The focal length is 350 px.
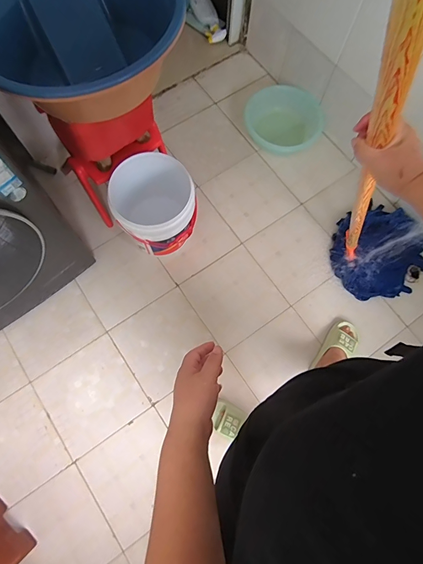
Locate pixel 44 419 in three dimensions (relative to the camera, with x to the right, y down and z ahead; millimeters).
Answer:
(-564, 464, 1161)

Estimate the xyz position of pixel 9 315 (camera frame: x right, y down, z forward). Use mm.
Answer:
(-692, 114, 1169)

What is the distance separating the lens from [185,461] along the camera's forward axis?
13.78 inches

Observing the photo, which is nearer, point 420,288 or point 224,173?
point 420,288

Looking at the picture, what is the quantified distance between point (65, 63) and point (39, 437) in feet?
3.69

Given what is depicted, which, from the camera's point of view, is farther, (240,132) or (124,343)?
(240,132)

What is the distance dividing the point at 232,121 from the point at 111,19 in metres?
0.73

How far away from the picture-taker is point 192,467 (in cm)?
35.1

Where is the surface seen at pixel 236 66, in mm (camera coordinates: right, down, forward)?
(119, -1048, 1681)

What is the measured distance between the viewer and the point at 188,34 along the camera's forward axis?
163.7 centimetres

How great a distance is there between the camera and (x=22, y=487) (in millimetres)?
1095

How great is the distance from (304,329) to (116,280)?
2.381 ft

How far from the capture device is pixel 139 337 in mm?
1242

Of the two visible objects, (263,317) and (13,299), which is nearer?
(13,299)

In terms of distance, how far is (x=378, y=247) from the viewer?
127.2 centimetres

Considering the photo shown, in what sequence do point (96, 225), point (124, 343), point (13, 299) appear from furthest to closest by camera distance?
point (96, 225)
point (124, 343)
point (13, 299)

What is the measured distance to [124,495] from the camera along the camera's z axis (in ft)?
3.71

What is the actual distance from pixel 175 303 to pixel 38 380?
1.790 ft

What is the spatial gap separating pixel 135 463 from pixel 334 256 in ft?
3.35

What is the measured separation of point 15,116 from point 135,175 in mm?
517

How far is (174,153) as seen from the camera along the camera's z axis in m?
1.46

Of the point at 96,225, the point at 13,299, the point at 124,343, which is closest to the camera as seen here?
the point at 13,299

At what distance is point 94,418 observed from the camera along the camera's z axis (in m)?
1.18
